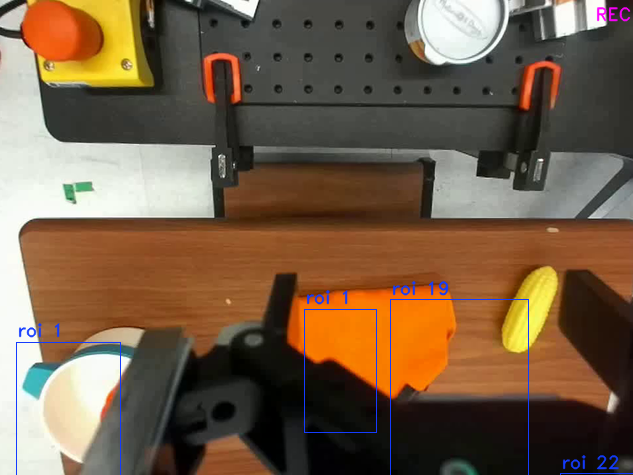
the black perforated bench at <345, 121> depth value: 439 mm
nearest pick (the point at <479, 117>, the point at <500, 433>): the point at <500, 433>
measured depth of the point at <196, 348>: 478 mm
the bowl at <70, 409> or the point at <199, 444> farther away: the bowl at <70, 409>
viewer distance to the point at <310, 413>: 87 mm
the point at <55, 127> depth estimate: 448 mm
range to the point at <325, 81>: 423 mm
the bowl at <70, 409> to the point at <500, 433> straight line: 498 mm
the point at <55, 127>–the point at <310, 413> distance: 448 mm
